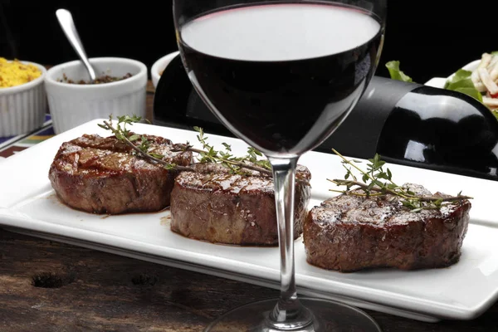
Is it the metal spoon or the grilled steak @ 383,233 that's farther from the camera? Tell me briefly.
The metal spoon.
Is it the spot at 429,201 or the spot at 17,134 that's farther from the camera? Tell me briefly.
The spot at 17,134.
Is it the spot at 224,270 or the small white bowl @ 95,95 that's farther from the camera? Tell me briefly.
The small white bowl @ 95,95.
